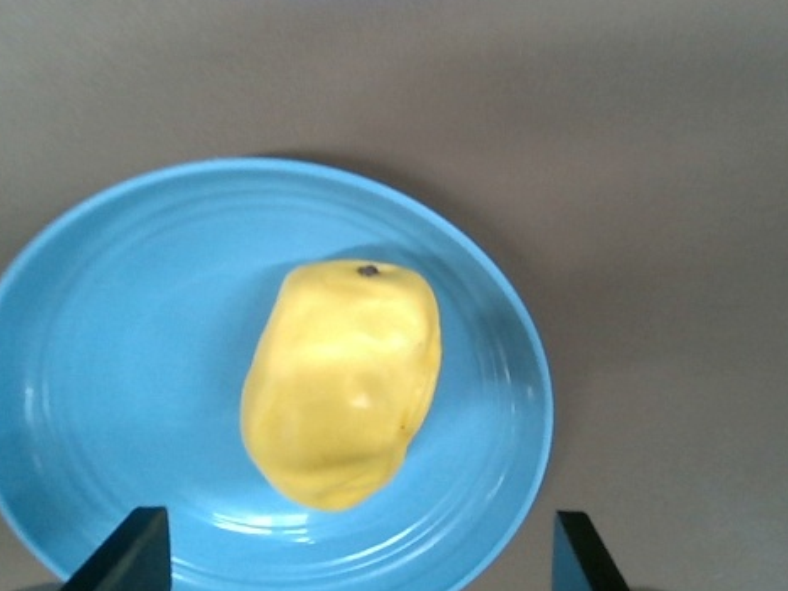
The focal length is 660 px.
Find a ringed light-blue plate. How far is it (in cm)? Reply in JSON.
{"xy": [71, 387], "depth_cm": 23.3}
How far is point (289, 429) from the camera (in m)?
0.203
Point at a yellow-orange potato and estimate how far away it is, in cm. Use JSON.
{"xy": [341, 384], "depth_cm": 19.8}
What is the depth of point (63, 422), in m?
0.237
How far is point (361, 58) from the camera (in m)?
0.208
